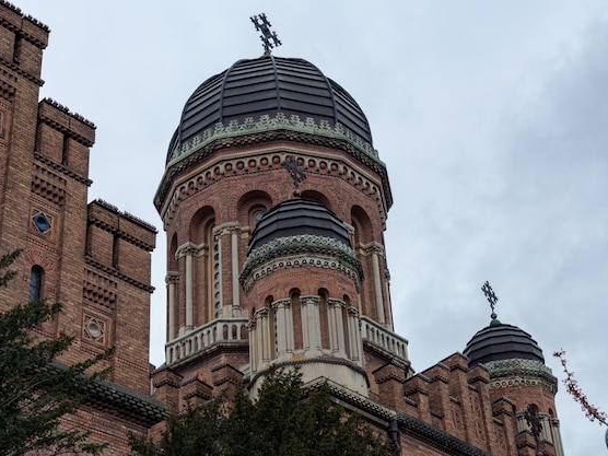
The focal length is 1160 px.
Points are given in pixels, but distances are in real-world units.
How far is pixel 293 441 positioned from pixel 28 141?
7.46m

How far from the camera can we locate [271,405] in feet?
53.6

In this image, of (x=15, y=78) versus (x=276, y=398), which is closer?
(x=276, y=398)

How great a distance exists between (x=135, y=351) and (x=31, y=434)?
574cm

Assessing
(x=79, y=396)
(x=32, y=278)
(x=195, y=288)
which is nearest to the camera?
(x=79, y=396)

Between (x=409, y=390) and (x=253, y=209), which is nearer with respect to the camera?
(x=409, y=390)

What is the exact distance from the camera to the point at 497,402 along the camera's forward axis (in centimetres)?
2861

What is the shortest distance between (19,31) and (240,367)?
11769 millimetres

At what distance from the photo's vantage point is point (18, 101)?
19700 millimetres

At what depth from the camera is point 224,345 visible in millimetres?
30075

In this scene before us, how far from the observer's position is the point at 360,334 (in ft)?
85.0

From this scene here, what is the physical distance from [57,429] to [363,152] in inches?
827

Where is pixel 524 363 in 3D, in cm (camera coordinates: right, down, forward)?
(685, 421, 3599)

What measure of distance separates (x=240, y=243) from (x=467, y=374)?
793 cm

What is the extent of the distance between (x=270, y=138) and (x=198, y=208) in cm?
296

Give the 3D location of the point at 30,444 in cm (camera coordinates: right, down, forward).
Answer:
(-326, 258, 1382)

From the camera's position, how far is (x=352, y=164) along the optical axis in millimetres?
34586

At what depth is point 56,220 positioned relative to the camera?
1923cm

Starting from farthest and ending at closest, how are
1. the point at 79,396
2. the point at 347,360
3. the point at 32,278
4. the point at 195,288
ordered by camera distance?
1. the point at 195,288
2. the point at 347,360
3. the point at 32,278
4. the point at 79,396

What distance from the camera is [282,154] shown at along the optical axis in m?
33.8

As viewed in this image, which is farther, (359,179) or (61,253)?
(359,179)

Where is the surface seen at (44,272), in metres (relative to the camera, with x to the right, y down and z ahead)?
(-4.11, 0.71, 18.38)

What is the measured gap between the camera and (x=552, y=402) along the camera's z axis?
118 feet
